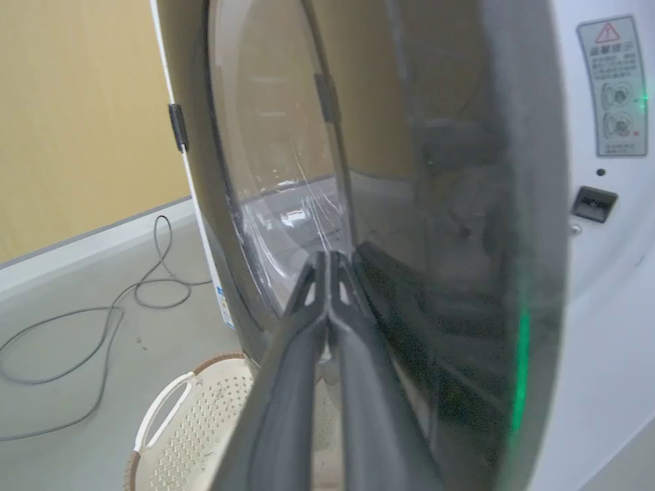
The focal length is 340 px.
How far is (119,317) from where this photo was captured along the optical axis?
785mm

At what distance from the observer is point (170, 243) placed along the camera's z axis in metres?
1.05

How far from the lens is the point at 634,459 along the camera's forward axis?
0.51 metres

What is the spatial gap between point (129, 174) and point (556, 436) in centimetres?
112.0

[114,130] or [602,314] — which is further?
[114,130]

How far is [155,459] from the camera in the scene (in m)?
0.41

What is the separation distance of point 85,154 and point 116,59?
0.865 ft

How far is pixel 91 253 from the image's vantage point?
0.98m

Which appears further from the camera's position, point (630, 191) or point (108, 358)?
point (108, 358)

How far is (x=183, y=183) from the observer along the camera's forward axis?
3.649ft

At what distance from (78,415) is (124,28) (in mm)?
907

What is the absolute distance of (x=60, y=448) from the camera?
0.54m

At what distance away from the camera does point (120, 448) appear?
539 mm

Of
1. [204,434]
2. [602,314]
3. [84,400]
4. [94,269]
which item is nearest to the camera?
[602,314]

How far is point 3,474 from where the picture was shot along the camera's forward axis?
49.5 cm

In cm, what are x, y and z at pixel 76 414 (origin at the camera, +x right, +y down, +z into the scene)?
(-45.9, 31.0, 58.7)

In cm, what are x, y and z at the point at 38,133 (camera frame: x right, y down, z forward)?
(-71.2, -27.7, 78.3)

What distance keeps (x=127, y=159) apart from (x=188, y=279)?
408 mm

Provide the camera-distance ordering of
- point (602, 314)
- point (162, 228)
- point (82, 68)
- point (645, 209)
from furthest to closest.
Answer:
point (162, 228), point (82, 68), point (602, 314), point (645, 209)

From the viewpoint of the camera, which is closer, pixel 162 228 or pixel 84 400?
pixel 84 400

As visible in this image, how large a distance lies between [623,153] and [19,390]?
3.140 ft

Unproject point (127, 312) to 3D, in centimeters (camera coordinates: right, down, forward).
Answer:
(-48.9, 16.5, 80.0)

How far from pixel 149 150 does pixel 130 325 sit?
1.755 ft
